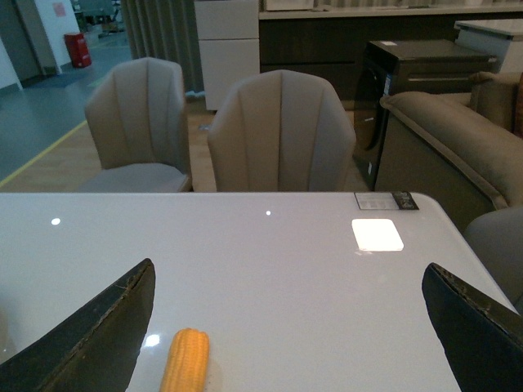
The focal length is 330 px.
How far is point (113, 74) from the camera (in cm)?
125.8
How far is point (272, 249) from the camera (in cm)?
65.1
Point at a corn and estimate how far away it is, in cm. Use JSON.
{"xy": [185, 358], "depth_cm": 38.5}
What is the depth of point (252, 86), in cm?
99.7
